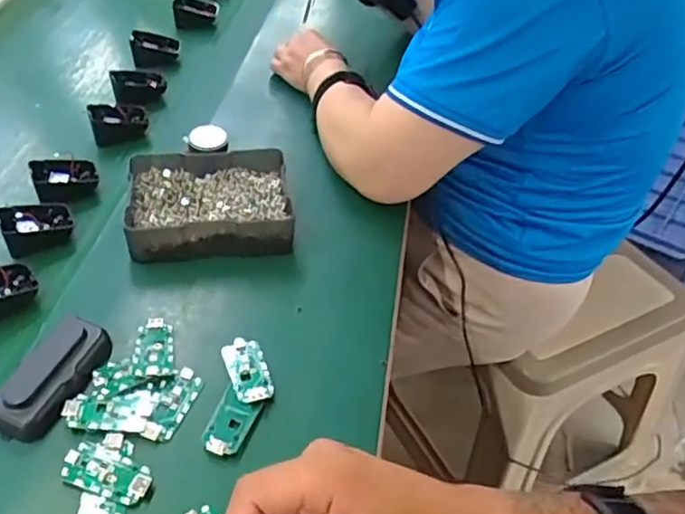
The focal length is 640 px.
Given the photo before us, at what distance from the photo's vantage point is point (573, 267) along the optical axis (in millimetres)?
758

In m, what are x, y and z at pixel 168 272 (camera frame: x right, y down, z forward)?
(-0.166, 0.015, 0.594)

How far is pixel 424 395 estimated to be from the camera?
51.21 inches

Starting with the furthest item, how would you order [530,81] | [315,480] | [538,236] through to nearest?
[538,236] → [530,81] → [315,480]

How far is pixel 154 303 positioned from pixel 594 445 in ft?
3.443

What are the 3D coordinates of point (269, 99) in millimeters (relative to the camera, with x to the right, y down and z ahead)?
(-95, -205, 814)

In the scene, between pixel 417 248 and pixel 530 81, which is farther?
pixel 417 248

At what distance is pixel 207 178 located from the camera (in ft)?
2.166

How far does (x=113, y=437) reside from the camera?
0.461 meters

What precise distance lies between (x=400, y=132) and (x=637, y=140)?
0.237m

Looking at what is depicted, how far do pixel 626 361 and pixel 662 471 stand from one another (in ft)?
1.585

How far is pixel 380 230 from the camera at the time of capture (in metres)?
0.647

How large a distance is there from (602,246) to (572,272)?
0.043m

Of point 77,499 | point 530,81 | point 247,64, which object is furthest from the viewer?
point 247,64

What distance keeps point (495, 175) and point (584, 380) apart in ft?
1.094

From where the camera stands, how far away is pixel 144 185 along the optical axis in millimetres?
639

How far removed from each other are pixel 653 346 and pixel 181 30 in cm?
84.3

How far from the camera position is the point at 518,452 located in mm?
920

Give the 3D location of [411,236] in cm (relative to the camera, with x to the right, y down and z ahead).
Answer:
(8.1, -2.5, 77.9)

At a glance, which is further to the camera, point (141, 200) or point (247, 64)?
point (247, 64)

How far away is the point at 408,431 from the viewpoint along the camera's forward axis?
1.143 meters

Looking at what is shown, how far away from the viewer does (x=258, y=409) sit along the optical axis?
0.493 m
